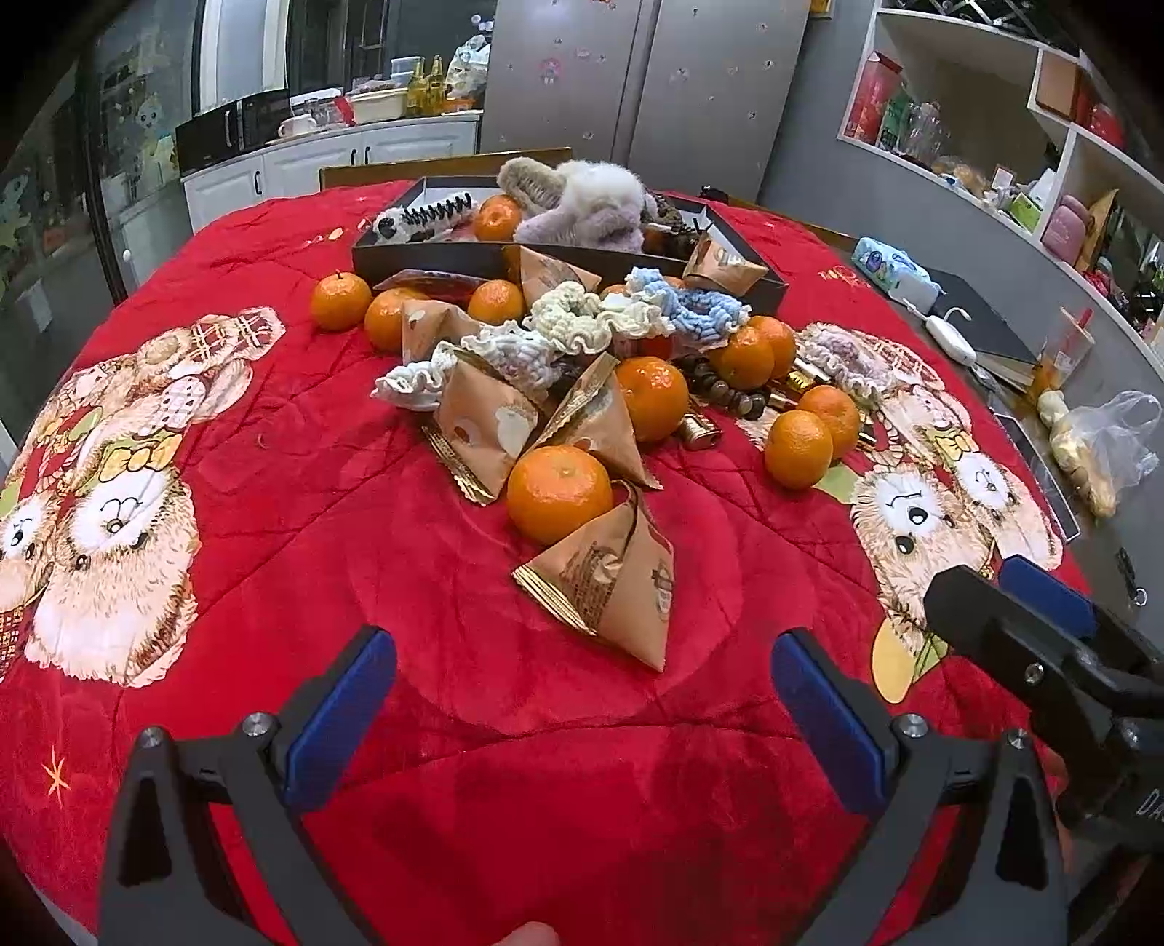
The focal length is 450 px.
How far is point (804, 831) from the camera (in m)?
0.11
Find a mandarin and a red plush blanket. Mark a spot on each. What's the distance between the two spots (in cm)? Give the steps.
Mandarin: pixel (558, 493), depth ≈ 15.2 cm
Red plush blanket: pixel (452, 582), depth ≈ 15.1 cm
Offset across the image ≈ 4.9 cm
Depth offset = 15.2 − 15.1 = 0.1 cm
Straight-line distance = √(offset across the image² + depth offset²) = √(4.9² + 0.1²) = 4.9 cm
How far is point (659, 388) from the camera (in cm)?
19.0
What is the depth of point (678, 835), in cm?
10.7
